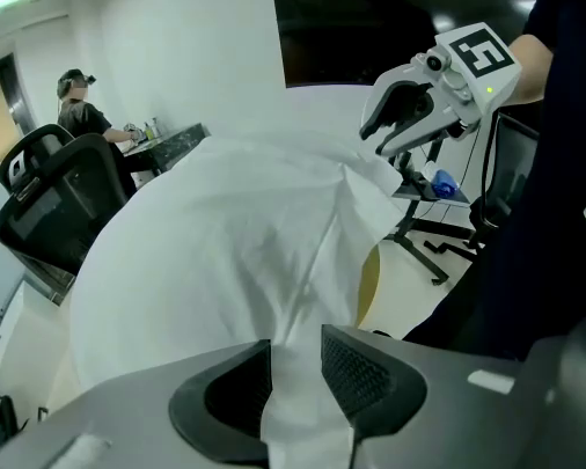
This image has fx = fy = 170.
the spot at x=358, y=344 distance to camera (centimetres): 6.9
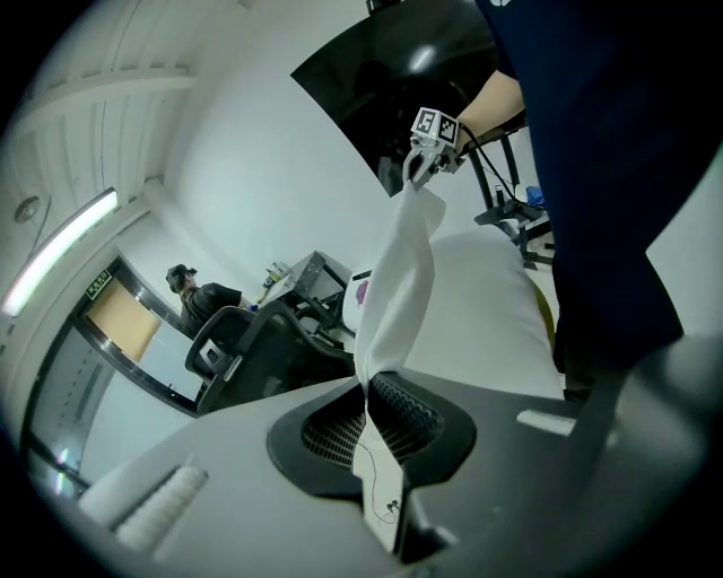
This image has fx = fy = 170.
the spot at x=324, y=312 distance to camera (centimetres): 140.6
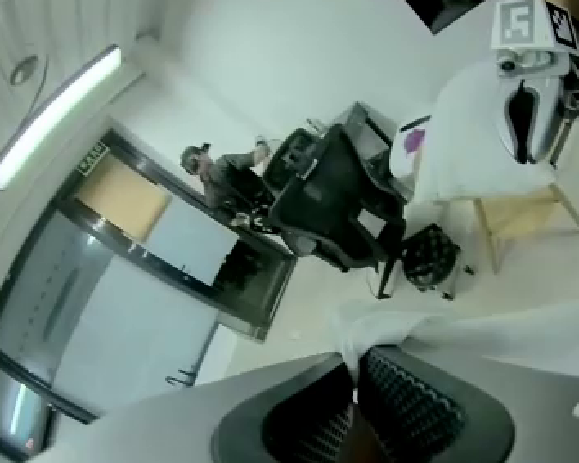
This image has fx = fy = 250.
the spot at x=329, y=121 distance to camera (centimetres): 211.6
